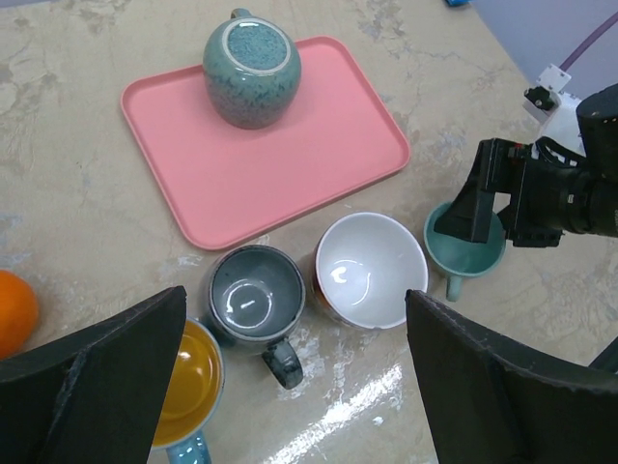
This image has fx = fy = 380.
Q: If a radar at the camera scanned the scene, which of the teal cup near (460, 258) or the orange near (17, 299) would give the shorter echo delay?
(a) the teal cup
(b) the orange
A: (b)
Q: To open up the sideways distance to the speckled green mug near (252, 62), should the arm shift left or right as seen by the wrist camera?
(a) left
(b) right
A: (b)
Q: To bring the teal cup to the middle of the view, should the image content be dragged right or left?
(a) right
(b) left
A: (b)
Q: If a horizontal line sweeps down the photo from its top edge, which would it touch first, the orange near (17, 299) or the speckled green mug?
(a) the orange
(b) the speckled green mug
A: (b)
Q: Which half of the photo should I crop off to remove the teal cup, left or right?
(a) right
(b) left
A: (a)
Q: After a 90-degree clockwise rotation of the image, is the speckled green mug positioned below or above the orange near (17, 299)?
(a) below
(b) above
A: (a)
